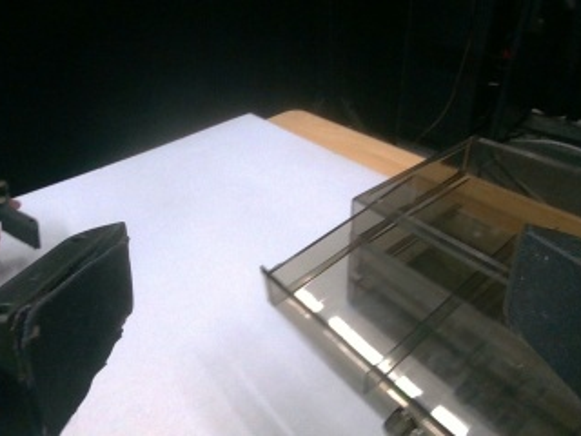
Query: How much distance separates the camera from point (436, 53)?
Result: 1459 mm
Query: How much distance lies between point (262, 175) and point (122, 46), point to point?
Result: 516 mm
Query: In terms of depth, which comes first from the camera: point (42, 29) or point (262, 175)?
Result: point (262, 175)
Query: What is the depth value of point (122, 46)?
Result: 786 mm
Query: For this image, determine the depth of point (313, 177).
Result: 482 mm
